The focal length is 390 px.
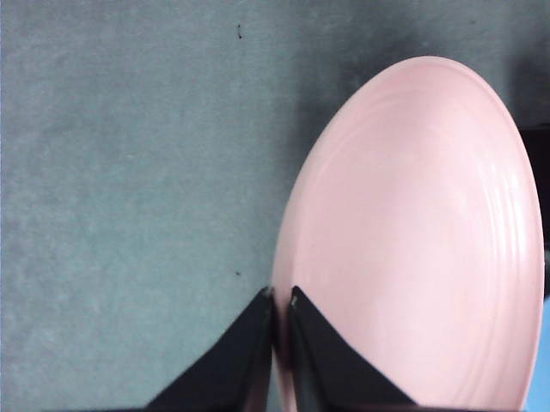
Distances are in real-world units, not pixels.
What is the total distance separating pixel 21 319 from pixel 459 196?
41.9 centimetres

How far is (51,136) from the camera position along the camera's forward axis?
416 millimetres

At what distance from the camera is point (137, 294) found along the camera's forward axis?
0.388 meters

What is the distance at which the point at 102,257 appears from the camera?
0.396 metres

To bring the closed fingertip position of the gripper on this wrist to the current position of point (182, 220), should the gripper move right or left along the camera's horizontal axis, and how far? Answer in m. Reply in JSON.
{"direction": "left", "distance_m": 0.101}

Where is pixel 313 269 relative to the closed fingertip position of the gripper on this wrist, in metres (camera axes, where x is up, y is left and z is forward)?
(0.003, -0.012, 0.042)

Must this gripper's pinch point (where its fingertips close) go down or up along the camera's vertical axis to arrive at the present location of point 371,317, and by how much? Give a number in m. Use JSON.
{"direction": "down", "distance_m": 0.023}

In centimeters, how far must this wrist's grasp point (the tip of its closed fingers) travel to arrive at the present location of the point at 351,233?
6.6

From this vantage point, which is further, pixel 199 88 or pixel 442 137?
pixel 199 88

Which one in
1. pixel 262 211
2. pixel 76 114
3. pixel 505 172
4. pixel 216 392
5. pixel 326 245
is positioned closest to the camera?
pixel 216 392

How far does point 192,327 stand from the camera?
0.380 metres

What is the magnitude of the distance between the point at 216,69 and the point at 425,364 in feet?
1.106

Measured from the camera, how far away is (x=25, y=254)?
402mm

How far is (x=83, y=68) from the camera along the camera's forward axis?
422 mm

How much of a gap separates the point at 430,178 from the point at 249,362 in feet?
0.514

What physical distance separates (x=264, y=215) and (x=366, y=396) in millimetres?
321

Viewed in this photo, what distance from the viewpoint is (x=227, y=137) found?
400mm

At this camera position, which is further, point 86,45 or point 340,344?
point 86,45

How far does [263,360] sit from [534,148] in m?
0.371

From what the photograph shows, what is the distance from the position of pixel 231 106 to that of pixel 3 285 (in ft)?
0.972

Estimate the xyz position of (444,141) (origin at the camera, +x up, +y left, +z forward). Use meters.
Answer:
(0.034, -0.085, 0.204)

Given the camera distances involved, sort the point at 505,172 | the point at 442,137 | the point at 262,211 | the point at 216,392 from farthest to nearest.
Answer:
the point at 262,211 → the point at 505,172 → the point at 442,137 → the point at 216,392

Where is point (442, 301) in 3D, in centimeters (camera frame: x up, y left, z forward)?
(-5.2, -8.7, 21.4)

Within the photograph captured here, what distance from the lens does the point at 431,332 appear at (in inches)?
8.24

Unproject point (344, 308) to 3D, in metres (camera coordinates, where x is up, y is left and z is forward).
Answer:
(-0.046, -0.028, 0.177)

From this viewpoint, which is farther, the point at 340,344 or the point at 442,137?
the point at 442,137

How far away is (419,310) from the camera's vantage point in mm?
204
